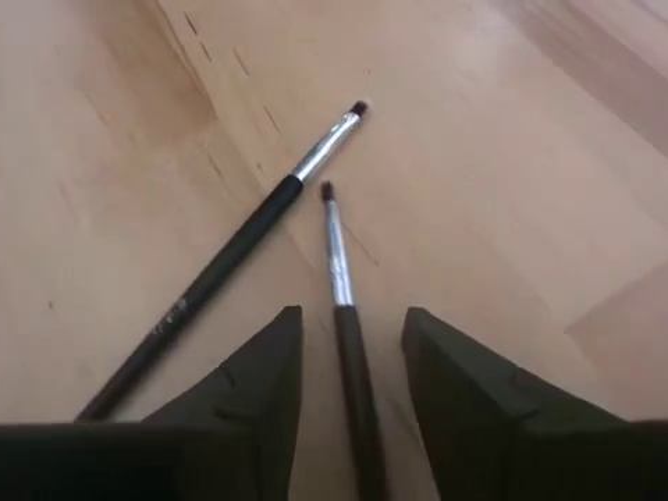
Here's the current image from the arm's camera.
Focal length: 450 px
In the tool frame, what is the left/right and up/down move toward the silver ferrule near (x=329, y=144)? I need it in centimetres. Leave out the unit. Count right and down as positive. (-0.6, -3.9)
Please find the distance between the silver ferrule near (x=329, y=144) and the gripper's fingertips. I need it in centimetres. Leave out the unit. 5.5
